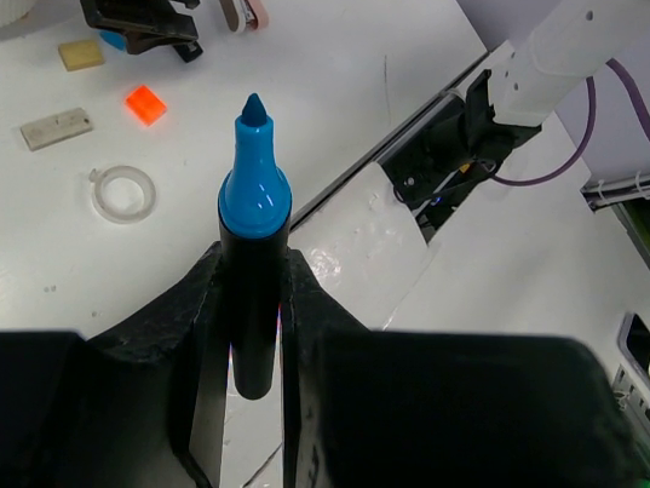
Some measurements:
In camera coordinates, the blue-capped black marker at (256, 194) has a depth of 103mm.
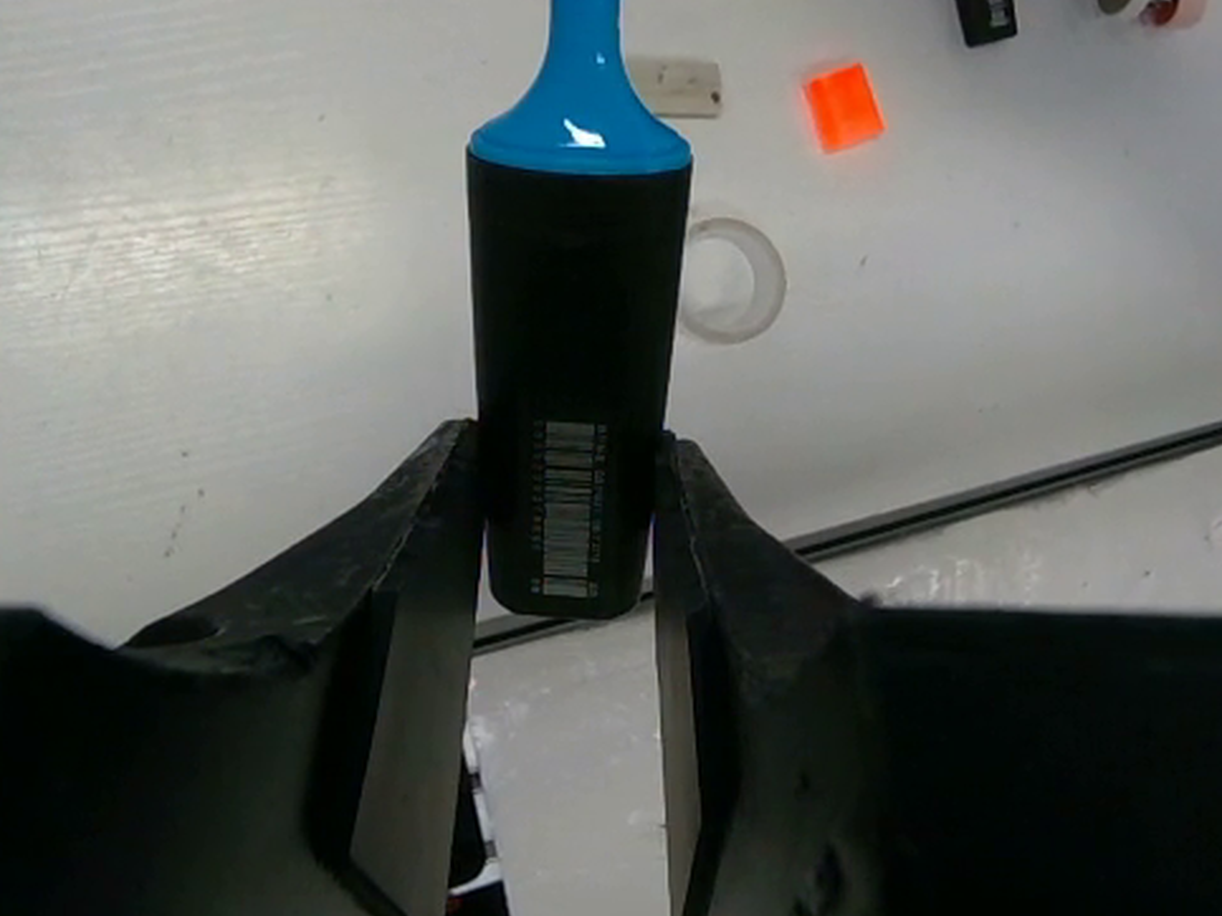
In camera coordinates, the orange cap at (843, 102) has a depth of 414mm.
